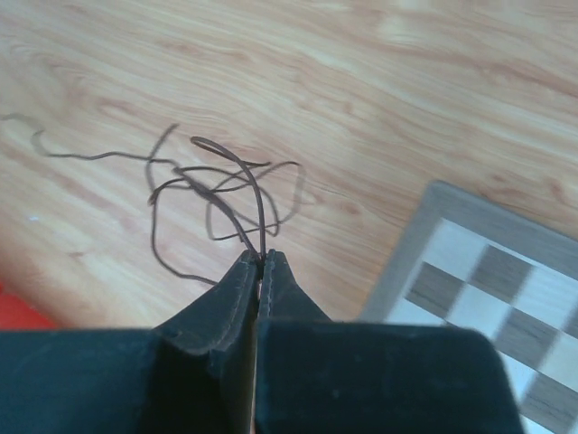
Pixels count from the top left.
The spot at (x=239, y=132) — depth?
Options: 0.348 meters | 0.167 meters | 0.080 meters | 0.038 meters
0.348 meters
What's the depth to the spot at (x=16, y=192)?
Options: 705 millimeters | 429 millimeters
429 millimeters
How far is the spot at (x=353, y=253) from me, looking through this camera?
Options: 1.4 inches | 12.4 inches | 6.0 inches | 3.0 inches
12.4 inches
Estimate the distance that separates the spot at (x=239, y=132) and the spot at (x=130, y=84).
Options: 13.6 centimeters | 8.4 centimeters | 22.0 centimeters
13.6 centimeters
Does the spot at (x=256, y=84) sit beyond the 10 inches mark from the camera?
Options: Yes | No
Yes
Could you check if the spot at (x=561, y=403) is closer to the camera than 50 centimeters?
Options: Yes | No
Yes
